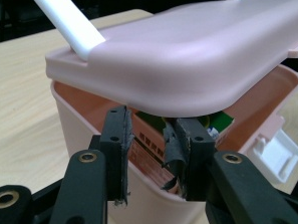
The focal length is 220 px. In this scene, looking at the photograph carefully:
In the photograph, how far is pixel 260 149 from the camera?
0.169 m

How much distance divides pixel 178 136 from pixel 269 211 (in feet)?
0.146

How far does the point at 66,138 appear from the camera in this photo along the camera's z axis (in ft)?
0.699

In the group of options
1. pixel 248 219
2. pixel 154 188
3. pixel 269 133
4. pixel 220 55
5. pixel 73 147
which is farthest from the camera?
pixel 73 147

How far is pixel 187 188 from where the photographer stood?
0.263 ft

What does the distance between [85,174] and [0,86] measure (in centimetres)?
39.6

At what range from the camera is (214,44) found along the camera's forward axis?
0.314ft

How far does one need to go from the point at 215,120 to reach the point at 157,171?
8.7 cm

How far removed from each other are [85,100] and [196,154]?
18.0cm

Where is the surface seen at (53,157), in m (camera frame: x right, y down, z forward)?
(-0.125, 0.059, 0.274)

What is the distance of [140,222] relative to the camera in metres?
0.168

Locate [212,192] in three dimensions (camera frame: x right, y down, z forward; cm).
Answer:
(2.1, 2.7, 7.6)

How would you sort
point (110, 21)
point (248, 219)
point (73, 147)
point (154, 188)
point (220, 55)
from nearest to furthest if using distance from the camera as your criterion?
point (248, 219) < point (220, 55) < point (154, 188) < point (73, 147) < point (110, 21)

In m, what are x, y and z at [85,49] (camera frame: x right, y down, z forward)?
(-0.040, -0.039, 0.134)

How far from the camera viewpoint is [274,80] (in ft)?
0.867

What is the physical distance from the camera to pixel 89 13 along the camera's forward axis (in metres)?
2.238

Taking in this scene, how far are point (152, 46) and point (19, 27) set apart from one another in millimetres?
1323

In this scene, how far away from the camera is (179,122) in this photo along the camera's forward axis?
0.090 meters

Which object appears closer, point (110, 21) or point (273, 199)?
point (273, 199)

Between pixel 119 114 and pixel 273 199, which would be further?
pixel 119 114

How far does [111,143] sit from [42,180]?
0.221 metres

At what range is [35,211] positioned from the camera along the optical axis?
59 mm

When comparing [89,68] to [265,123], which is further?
[265,123]
